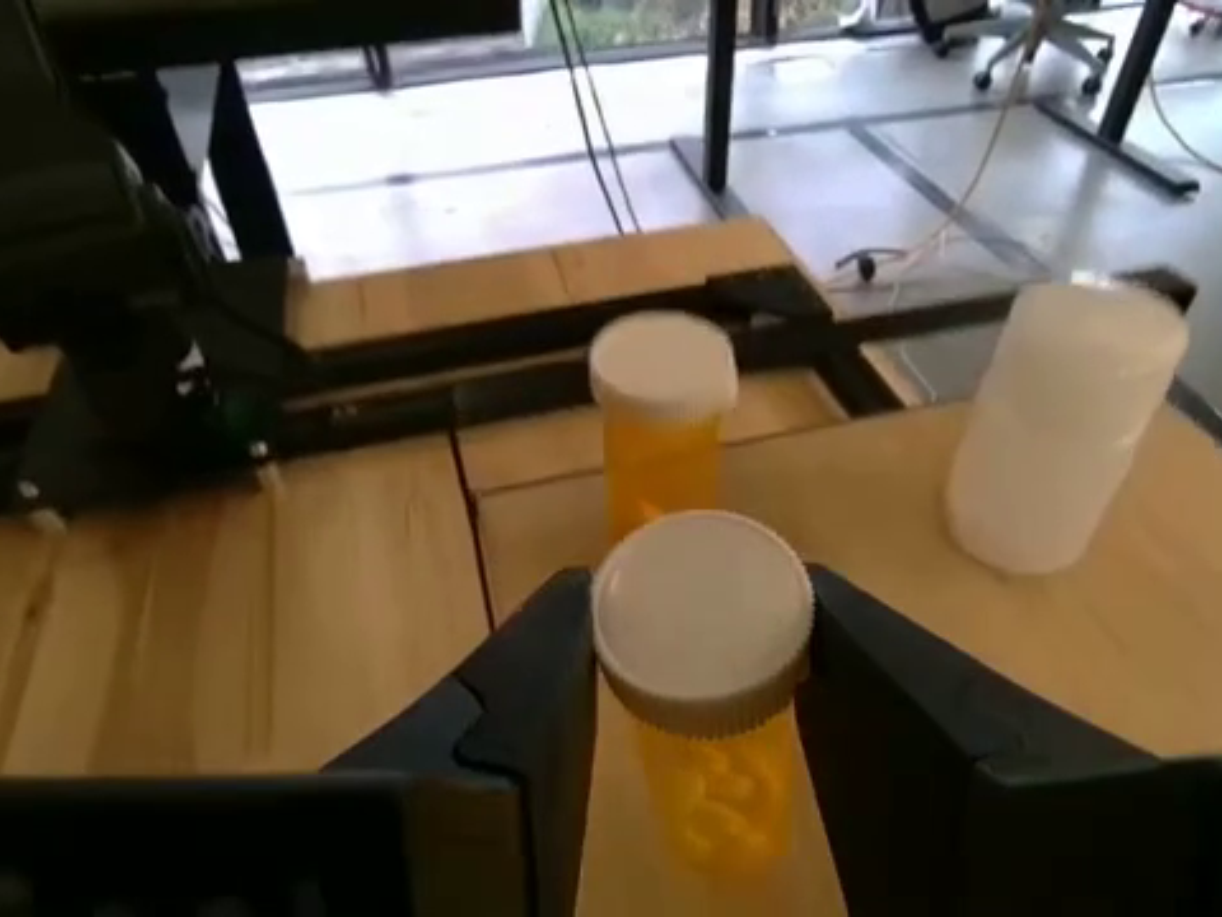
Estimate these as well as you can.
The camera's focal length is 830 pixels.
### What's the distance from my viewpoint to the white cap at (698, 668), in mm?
87mm or so.

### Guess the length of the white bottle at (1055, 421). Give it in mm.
I'd put the white bottle at (1055, 421) at 67mm.

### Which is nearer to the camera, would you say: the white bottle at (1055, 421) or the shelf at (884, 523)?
The white bottle, I think.

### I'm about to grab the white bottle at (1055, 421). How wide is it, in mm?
My estimate is 34mm.

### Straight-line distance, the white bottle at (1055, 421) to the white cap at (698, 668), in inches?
The distance is about 4.5in.

